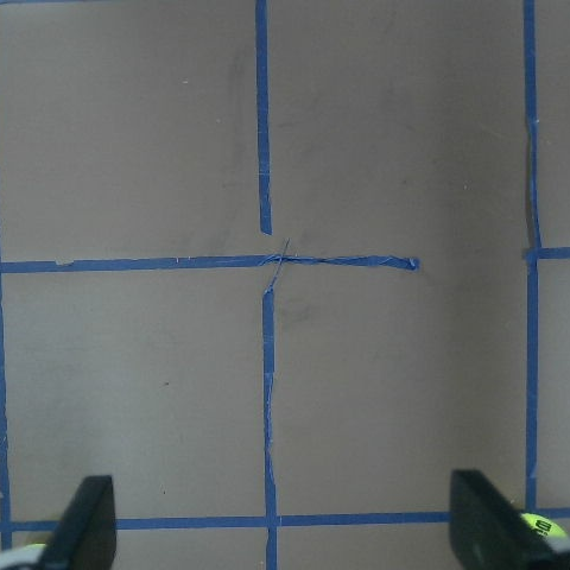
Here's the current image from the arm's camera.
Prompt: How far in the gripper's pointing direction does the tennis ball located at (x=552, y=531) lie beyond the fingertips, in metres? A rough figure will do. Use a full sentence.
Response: Ignoring sideways offset, the tennis ball located at (x=552, y=531) is ahead of the fingertips along the gripper's pointing direction by 0.30 m.

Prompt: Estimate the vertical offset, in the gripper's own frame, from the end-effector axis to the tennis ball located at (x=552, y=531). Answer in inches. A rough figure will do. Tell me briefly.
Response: Move the gripper 7 in down.

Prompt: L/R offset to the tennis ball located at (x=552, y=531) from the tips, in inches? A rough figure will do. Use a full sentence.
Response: Measured left/right from the fingertips, the tennis ball located at (x=552, y=531) sits 10 in right.

